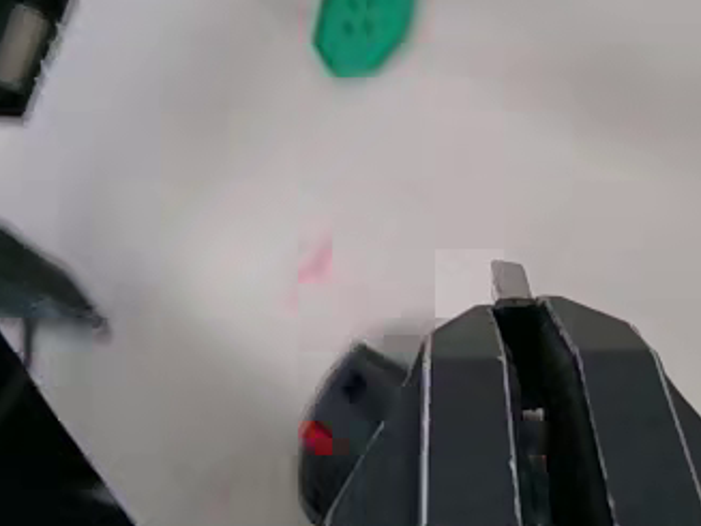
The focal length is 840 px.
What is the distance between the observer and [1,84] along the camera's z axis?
0.205 meters

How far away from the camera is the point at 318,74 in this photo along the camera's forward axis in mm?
325

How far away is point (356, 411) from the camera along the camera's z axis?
9.23 inches

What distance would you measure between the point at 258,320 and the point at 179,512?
80mm

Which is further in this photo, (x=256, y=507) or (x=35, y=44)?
(x=256, y=507)

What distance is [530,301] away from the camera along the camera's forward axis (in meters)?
0.090

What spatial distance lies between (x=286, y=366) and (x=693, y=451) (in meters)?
0.245

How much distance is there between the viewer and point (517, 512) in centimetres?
6.0

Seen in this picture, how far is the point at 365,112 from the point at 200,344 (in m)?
0.114

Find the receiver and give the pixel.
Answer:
(513, 280)

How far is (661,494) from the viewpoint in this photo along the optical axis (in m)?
0.061

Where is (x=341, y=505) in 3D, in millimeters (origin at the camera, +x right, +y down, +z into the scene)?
(-1, 19, 65)

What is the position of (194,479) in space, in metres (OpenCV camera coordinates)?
(-0.060, 0.083, 0.324)

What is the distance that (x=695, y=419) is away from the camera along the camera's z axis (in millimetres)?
67

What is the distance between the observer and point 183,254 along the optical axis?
0.359 m

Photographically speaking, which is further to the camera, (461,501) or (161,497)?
(161,497)

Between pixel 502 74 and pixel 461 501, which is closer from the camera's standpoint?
pixel 461 501

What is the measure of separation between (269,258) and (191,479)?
0.294ft
